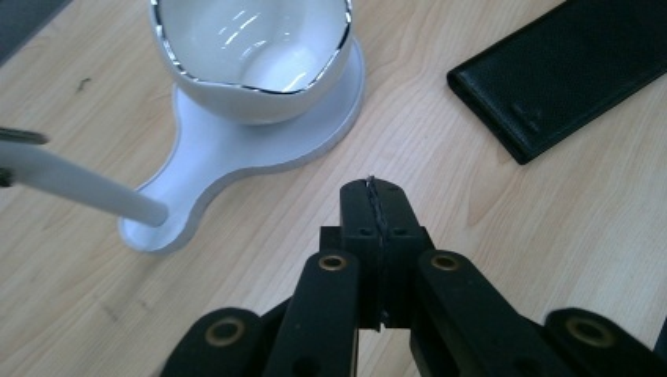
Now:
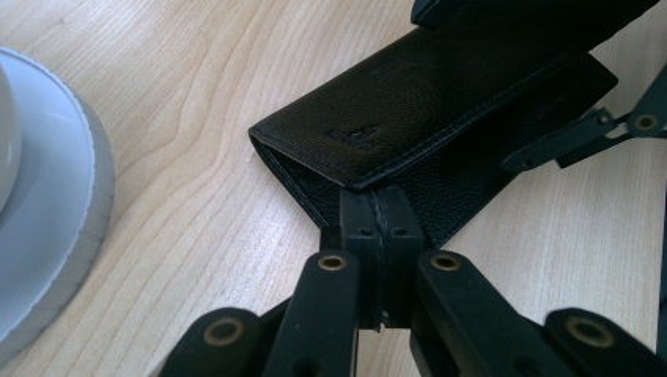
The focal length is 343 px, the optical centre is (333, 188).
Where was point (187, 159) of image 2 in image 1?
[404, 70]
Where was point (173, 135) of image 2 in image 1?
[396, 56]
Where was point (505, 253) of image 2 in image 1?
[604, 138]
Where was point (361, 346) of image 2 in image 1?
[502, 173]
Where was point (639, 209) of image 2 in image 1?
out of view
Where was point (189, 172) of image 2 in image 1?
[405, 76]
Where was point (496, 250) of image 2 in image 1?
[597, 135]
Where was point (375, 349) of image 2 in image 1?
[511, 176]
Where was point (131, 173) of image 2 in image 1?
[374, 75]
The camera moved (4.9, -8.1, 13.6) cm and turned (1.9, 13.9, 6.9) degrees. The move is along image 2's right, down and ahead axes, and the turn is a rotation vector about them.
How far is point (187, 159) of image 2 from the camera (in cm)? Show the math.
In image 1: (404, 70)
Lens distortion: small
Corrected for the turn = (404, 70) rotated by (-1.9, -13.9, -6.9) degrees = (306, 82)
Parallax in x = 306 - 187 = 119 px
Pixels from centre = 306 - 333 = -27 px
Depth = (focal length * move right - pixels from centre * move ahead) / parallax = (343 * 4.9 - (-27) * 13.6) / 119 = (1680.7 - (-367.2)) / 119 = 2047.9 / 119 = 17.2 cm
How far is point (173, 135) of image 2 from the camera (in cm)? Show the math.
In image 1: (396, 56)
Lens distortion: small
Corrected for the turn = (396, 56) rotated by (-1.9, -13.9, -6.9) degrees = (297, 69)
Parallax in x = 297 - 173 = 124 px
Pixels from centre = 297 - 333 = -36 px
Depth = (focal length * move right - pixels from centre * move ahead) / parallax = (343 * 4.9 - (-36) * 13.6) / 124 = (1680.7 - (-489.6)) / 124 = 2170.3 / 124 = 17.5 cm
